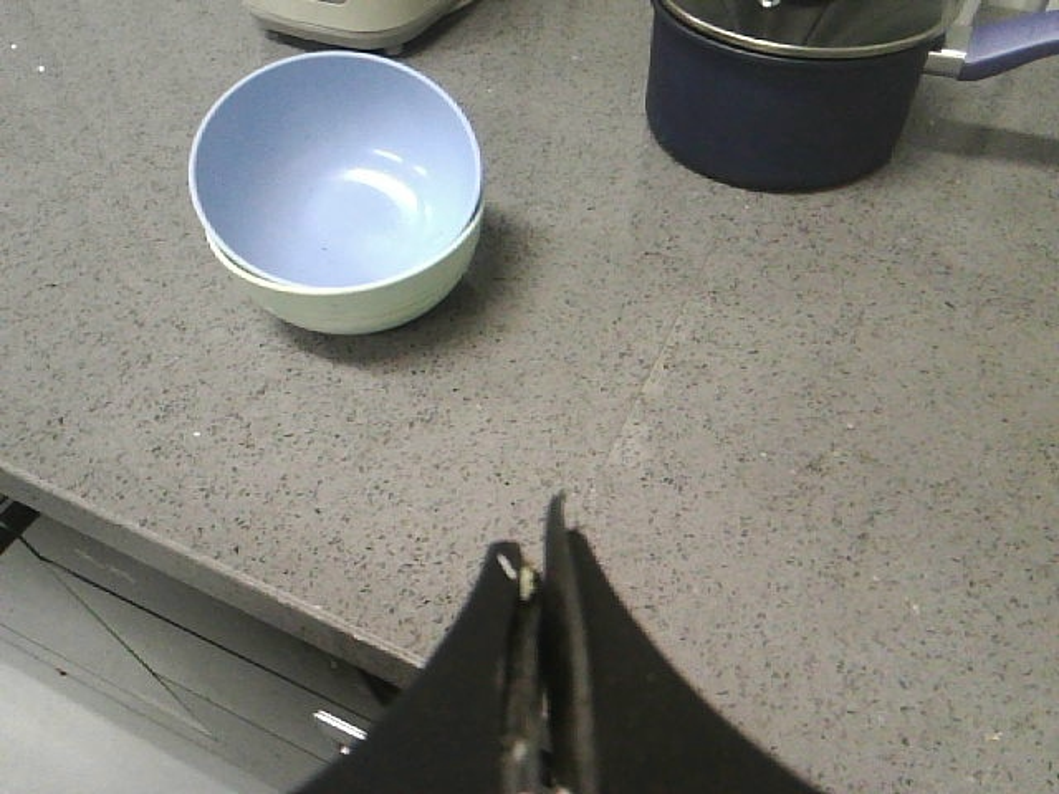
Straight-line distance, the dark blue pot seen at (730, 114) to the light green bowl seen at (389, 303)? It comes to 22.1 centimeters.
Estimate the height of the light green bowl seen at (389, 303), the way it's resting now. I'd say 5.4 centimeters.
